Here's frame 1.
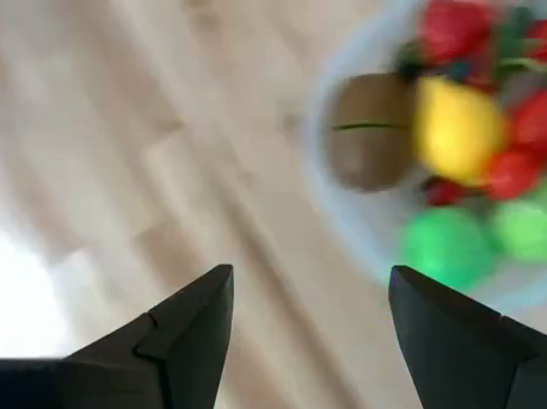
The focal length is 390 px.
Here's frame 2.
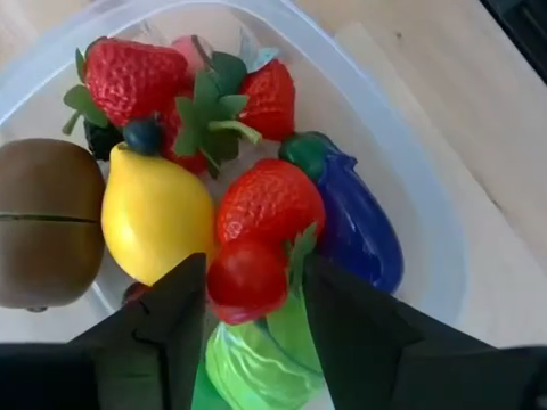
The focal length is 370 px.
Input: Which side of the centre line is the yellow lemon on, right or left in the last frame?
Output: Left.
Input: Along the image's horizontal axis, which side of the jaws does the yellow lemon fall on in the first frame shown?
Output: Right.
